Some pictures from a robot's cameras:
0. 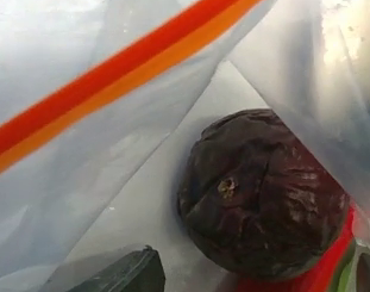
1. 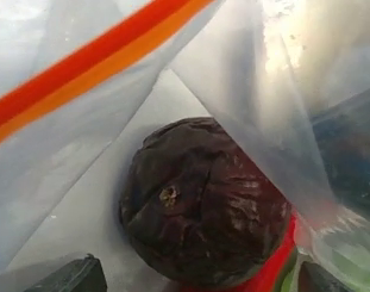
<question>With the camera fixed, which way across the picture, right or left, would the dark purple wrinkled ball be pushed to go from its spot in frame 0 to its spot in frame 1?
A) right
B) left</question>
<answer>B</answer>
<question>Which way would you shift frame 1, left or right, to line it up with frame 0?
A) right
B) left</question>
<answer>A</answer>
